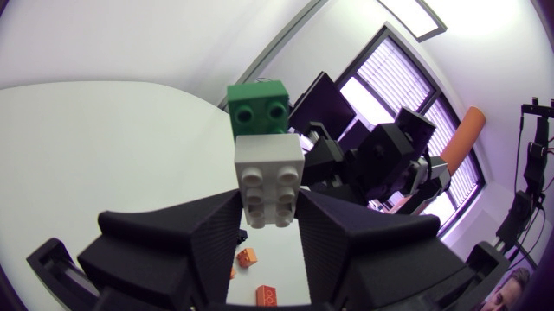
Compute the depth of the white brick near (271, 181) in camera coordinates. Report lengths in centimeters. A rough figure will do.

9

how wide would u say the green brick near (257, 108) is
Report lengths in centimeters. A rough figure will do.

3

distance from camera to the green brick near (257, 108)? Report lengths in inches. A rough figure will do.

4

